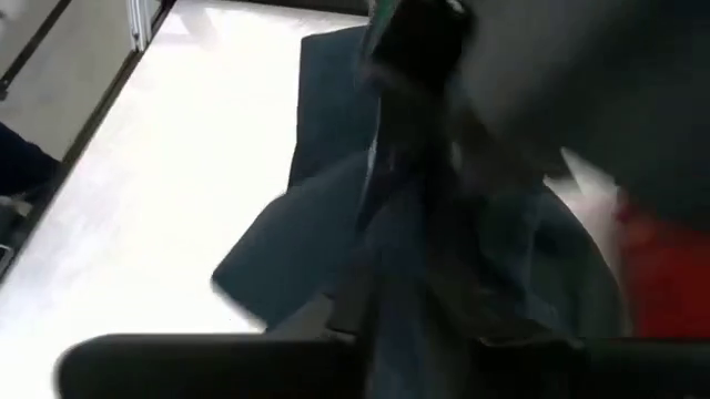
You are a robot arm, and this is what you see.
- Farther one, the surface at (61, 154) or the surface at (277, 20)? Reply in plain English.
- Between the surface at (61, 154) and the surface at (277, 20), the object deeper in the scene is the surface at (277, 20).
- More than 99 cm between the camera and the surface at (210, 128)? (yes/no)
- No
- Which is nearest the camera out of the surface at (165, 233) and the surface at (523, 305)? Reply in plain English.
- In the comparison between the surface at (165, 233) and the surface at (523, 305), the closer to the camera is the surface at (523, 305).
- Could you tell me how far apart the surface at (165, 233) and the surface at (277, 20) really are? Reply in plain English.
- The actual distance between the surface at (165, 233) and the surface at (277, 20) is close to 33.0 cm.
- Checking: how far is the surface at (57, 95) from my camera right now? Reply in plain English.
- From the viewpoint of this photo, the surface at (57, 95) is 48.0 cm away.
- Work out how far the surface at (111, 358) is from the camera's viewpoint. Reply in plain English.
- The camera sees the surface at (111, 358) at a depth of 3.5 cm.
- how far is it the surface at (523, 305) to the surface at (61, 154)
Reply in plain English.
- The vector from the surface at (523, 305) to the surface at (61, 154) has a length of 53.8 cm.
